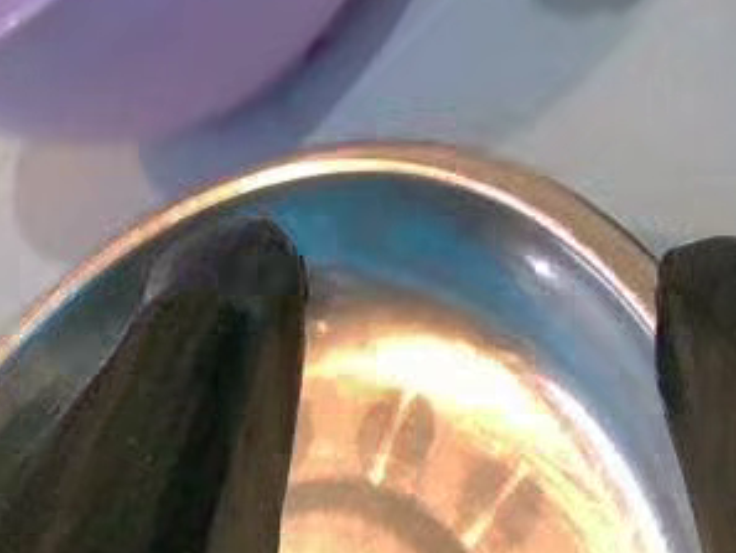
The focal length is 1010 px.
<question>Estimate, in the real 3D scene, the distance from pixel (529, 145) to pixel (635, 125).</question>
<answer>Approximately 1.9 centimetres</answer>
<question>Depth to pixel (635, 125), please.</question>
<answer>Approximately 16.0 centimetres</answer>
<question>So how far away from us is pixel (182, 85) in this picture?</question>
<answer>Approximately 19.3 centimetres</answer>
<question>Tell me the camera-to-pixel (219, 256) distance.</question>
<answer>Approximately 9.1 centimetres</answer>
